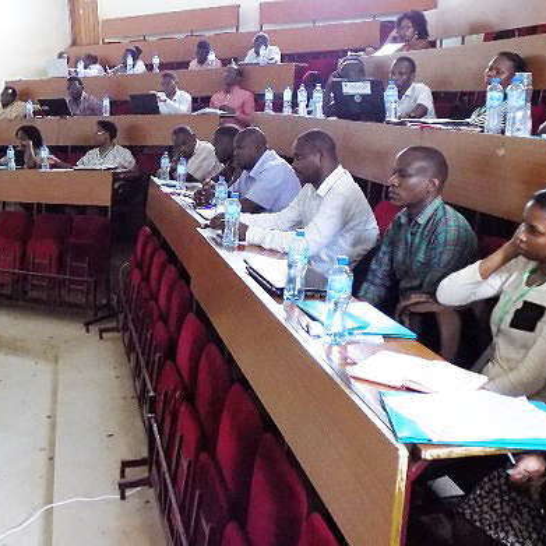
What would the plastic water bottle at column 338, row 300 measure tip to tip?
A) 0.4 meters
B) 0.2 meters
B

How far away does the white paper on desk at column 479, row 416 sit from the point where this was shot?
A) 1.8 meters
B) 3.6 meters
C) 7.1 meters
A

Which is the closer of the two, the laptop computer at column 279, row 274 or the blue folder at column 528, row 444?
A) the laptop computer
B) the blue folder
B

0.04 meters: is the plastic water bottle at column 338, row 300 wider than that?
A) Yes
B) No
A

